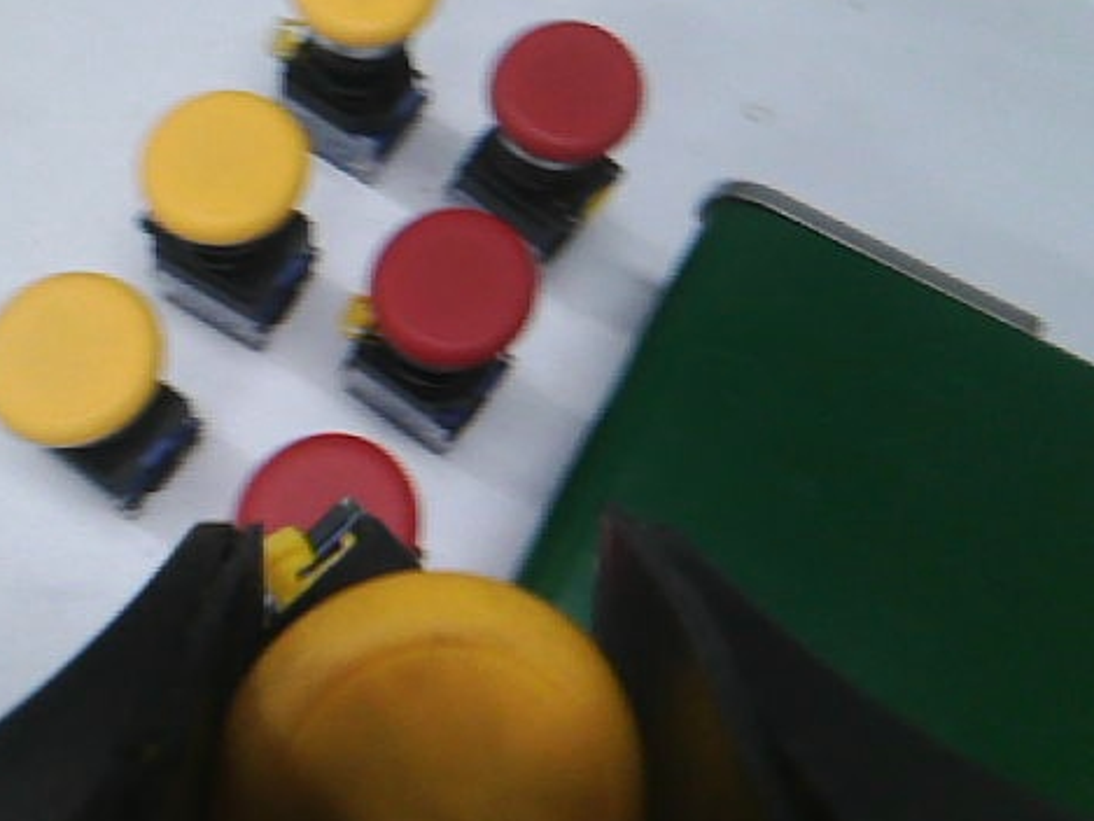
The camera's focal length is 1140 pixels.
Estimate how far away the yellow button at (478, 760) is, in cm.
10.2
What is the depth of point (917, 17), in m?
0.381
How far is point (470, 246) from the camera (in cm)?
25.5
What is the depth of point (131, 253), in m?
0.330
